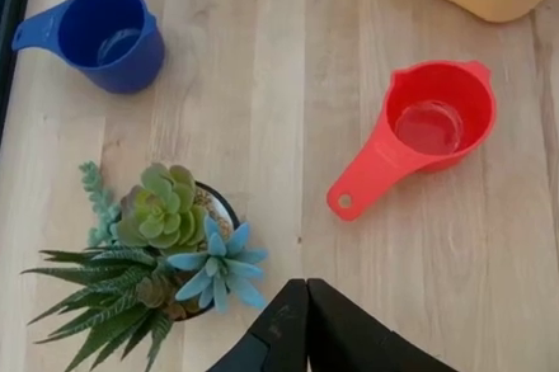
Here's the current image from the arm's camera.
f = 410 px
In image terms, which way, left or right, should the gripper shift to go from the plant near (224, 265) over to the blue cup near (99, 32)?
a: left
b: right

a

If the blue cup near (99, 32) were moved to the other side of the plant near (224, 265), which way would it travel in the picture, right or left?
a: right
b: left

a

